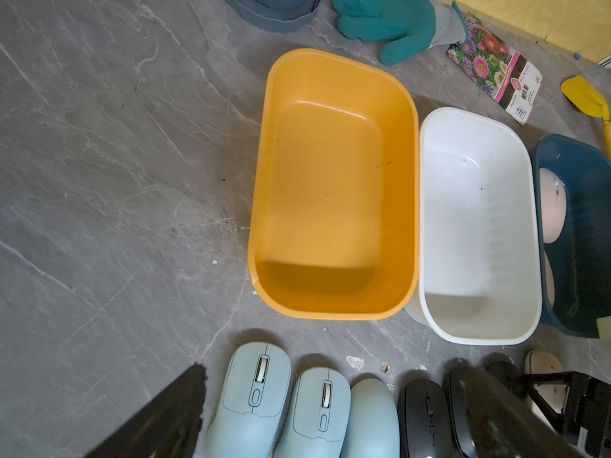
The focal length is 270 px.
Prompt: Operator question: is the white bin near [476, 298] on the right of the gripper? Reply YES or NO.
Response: YES.

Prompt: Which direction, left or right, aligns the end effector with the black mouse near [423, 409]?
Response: Right.

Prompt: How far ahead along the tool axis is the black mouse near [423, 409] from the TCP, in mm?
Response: ~109mm.

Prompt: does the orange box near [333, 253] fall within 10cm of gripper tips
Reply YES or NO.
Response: NO.

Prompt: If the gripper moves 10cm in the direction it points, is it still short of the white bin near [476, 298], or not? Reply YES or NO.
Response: YES.

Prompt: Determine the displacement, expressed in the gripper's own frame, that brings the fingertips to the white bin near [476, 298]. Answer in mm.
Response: 191mm right, 146mm down, 214mm forward.

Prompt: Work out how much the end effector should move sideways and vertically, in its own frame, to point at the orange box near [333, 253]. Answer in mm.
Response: 2mm right, 71mm down.

